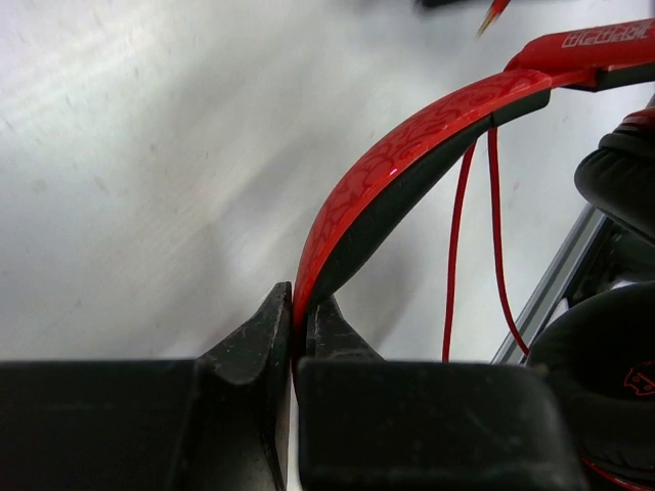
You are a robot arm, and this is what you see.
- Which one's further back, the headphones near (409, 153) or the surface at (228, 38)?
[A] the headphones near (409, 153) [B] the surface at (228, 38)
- B
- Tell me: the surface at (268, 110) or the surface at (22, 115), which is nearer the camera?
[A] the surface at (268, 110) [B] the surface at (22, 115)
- B
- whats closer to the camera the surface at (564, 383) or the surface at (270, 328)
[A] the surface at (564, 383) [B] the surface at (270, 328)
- B
